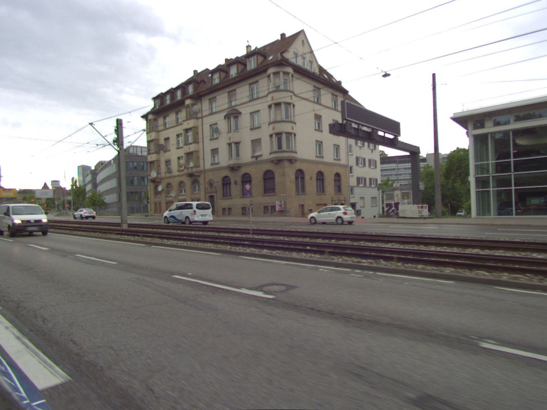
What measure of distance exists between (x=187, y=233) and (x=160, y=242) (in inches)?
209

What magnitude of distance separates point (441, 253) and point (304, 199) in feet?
98.7

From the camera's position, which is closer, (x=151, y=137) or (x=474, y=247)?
(x=474, y=247)

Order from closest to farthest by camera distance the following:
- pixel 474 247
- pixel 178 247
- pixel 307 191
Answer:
pixel 474 247 → pixel 178 247 → pixel 307 191

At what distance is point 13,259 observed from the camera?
1120 cm

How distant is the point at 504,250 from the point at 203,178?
39.7 metres

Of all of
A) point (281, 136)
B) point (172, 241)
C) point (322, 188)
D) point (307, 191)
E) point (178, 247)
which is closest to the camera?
point (178, 247)

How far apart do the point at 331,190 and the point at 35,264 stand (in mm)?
36409

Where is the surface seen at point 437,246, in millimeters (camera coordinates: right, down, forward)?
(5463, 1352, 11244)

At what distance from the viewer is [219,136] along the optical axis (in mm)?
43379

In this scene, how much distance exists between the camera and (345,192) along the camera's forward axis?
46.0 m

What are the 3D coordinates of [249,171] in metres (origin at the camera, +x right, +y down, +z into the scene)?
(-2.75, -3.86, 40.00)

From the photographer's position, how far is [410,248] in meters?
10.6

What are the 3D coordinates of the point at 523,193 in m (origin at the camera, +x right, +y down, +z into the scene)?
(17.48, -0.79, 23.43)

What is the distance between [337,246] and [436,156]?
19405mm

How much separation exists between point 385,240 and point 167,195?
4451 cm

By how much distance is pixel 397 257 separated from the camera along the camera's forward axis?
861cm

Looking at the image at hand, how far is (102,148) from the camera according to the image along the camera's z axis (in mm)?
26336

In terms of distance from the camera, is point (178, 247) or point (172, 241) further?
point (172, 241)

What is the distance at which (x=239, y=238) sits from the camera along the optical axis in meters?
14.9

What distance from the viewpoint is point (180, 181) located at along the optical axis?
162 ft

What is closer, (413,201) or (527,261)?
(527,261)

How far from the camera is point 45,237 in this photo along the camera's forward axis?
70.3 feet
